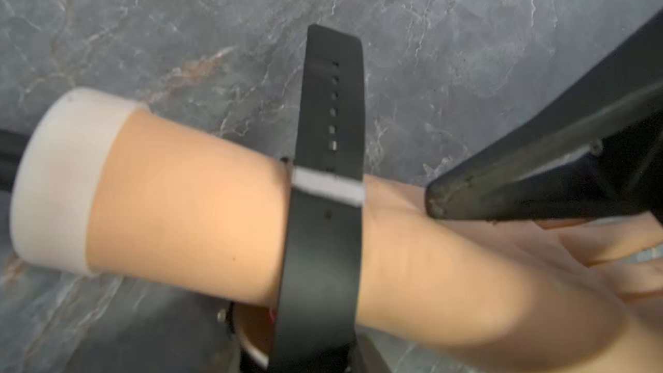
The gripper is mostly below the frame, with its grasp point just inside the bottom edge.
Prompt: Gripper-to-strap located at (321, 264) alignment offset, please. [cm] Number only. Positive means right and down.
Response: (1, -3)

